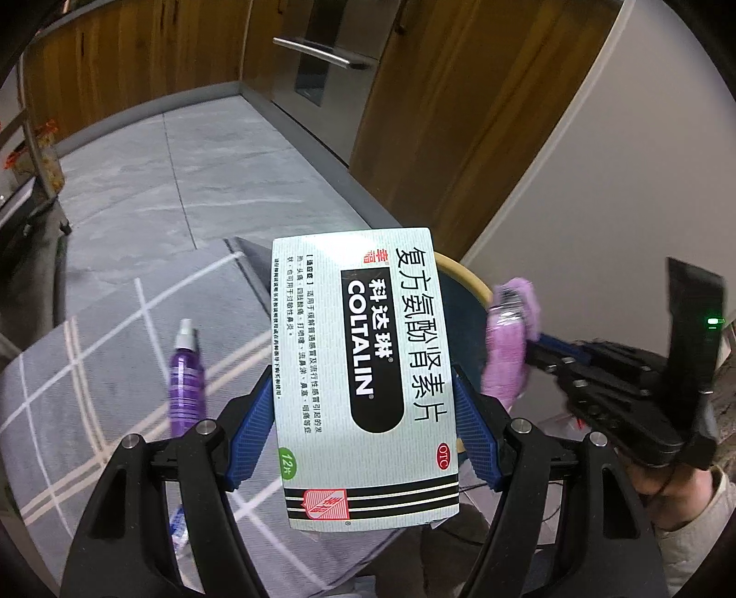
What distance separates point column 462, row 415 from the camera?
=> approx. 9.3 centimetres
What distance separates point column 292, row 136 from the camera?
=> approx. 88.8 centimetres
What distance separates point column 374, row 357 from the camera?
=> approx. 10.3 centimetres
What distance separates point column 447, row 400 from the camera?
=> approx. 10.0 centimetres
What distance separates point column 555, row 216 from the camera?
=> approx. 26.3 centimetres
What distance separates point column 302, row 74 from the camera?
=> approx. 66.9 centimetres
